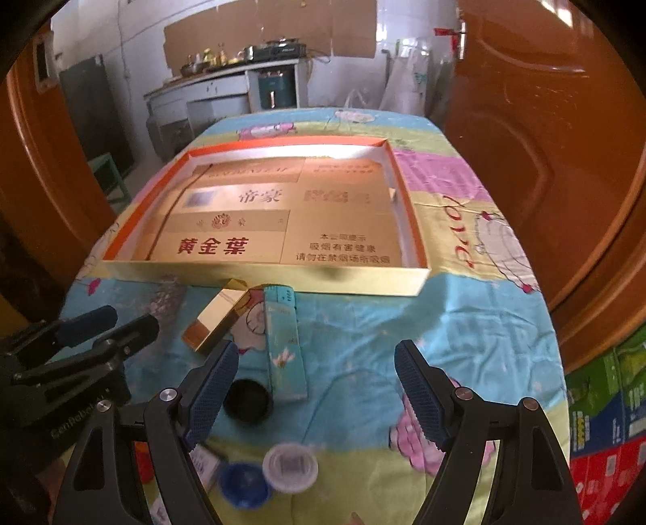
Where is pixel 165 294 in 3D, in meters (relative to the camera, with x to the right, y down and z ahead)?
(-0.124, 0.014, 0.175)

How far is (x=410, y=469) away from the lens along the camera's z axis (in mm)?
109

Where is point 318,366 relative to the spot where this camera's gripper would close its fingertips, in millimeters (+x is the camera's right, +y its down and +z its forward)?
(-1, 22, 25)

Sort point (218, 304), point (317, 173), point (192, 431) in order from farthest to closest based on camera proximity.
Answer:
point (317, 173) → point (218, 304) → point (192, 431)

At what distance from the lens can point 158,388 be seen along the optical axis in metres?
0.144

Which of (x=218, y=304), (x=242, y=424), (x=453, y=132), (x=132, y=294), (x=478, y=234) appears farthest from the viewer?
(x=453, y=132)

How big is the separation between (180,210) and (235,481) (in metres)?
0.274

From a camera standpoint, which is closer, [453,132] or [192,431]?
[192,431]

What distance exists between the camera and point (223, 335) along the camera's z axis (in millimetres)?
169

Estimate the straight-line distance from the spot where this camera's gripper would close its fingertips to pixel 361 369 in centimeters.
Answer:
4.2

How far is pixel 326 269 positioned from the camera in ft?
0.537

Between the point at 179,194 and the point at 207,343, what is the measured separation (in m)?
0.219

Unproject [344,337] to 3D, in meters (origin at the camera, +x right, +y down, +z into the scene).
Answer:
(0.018, 0.041, 0.166)

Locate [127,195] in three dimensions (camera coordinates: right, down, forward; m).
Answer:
(-1.260, -0.536, 1.228)

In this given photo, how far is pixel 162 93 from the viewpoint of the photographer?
117.3 cm

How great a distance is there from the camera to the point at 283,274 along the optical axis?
0.173 meters

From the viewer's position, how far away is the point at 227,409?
0.433ft

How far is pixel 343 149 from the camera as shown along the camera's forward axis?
30.8 cm

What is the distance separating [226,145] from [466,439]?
396mm

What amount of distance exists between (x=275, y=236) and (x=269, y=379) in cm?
12.8

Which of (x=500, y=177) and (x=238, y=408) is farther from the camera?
(x=500, y=177)

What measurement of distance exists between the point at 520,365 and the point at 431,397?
14.1cm

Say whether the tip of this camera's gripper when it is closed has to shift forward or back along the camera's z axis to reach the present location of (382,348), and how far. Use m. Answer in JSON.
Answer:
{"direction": "forward", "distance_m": 0.030}

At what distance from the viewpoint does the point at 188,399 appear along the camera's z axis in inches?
2.73

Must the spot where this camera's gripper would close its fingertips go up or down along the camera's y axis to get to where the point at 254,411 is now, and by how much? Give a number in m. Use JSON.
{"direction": "down", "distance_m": 0.044}

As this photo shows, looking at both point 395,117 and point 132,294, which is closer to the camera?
point 132,294

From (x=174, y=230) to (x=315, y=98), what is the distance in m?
1.947
